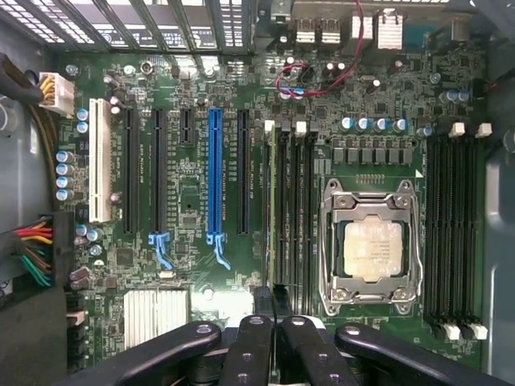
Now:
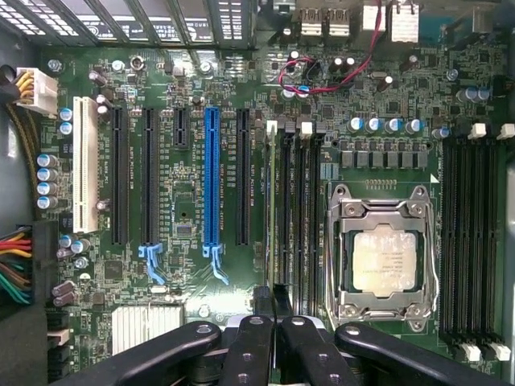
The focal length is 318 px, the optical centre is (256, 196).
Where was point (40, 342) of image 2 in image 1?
[60, 321]
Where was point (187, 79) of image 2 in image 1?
[192, 82]
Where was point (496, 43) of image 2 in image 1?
[475, 49]
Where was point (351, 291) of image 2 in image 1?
[342, 276]
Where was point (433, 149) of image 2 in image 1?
[417, 147]
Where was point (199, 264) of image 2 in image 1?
[203, 252]
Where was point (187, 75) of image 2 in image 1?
[193, 79]
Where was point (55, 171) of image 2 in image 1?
[71, 166]
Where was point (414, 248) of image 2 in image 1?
[400, 237]
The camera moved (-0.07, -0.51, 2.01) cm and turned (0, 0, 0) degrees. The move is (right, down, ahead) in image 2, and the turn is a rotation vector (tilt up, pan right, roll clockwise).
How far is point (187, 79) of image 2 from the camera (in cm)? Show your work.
In image 1: (192, 82)
Lens distortion: small
With the camera's turn undone = (192, 82) rotated by (0, 0, 0) degrees = (192, 82)
Disparity in x = 192 − 187 = 5 px, too small to triangulate
Depth by eye ≈ 21.3 cm
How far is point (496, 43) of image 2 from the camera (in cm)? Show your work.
In image 1: (475, 49)
Lens distortion: small
With the camera's turn undone = (475, 49) rotated by (0, 0, 0) degrees = (475, 49)
Disparity in x = 475 − 496 = -21 px
Pixels from centre = 475 − 256 = 219 px
Depth = (focal length × move right − pixels from centre × move ahead) ÷ disparity = (318 × (-0.07) − 219 × 2.01) ÷ (-21) = (-22.26 − 440.19) ÷ (-21) = -462.45 ÷ (-21) = 22.0 cm
